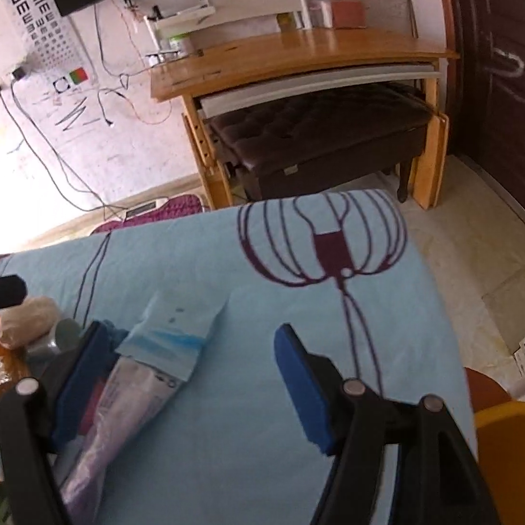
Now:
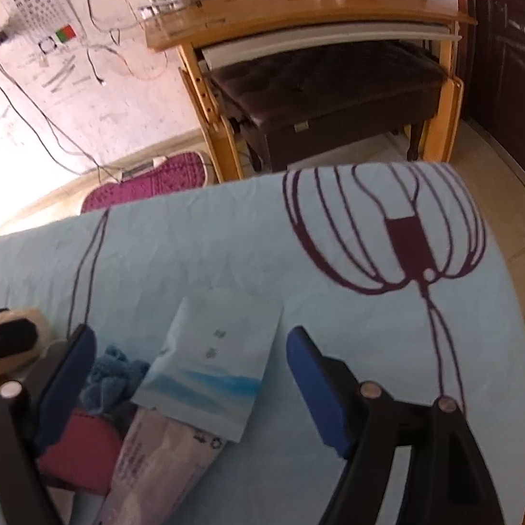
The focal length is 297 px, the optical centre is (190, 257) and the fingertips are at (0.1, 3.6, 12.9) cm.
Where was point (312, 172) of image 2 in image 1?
[262, 204]
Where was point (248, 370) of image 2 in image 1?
[196, 332]
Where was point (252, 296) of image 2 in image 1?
[207, 287]
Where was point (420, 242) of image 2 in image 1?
[341, 249]
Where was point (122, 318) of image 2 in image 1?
[115, 304]
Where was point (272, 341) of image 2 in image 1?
[216, 315]
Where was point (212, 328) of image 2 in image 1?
[175, 307]
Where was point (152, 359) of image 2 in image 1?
[132, 327]
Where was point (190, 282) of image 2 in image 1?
[164, 279]
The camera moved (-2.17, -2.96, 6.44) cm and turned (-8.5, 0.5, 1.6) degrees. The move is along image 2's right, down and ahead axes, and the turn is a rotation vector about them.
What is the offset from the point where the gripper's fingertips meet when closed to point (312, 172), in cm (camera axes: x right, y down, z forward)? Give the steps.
Same point in image 1: (262, 204)
Lens distortion: too large to triangulate
Estimated depth ≈ 17.9 cm
Right of the camera ≈ 8.1 cm
Down from the camera ≈ -5.6 cm
From the fingertips = (right, down, depth) - fingertips = (8.1, -5.6, 17.9) - (0.1, 3.6, 12.9) = (8.0, -9.2, 5.0) cm
Between the fingers? no
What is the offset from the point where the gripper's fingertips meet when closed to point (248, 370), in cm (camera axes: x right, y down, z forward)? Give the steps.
Same point in image 1: (196, 332)
Lens distortion: small
With the camera's turn undone = (196, 332) rotated by (8.5, -0.5, -1.6) degrees = (195, 286)
Parallax in y = 286 - 370 = -84 px
Pixels from centre = 286 - 257 = 29 px
Depth = (focal length × move down - pixels from centre × move ahead) / parallax = (297 × (-2.96) - 29 × 6.44) / (-84) = (-879.12 - 186.76) / (-84) = -1065.88 / (-84) = 12.7 cm
Right of the camera ≈ 2.6 cm
Down from the camera ≈ 5.2 cm
From the fingertips = (right, down, depth) - fingertips = (2.6, 5.2, 12.7) - (0.1, 3.6, 12.9) = (2.5, 1.6, -0.2) cm
Between the fingers? maybe
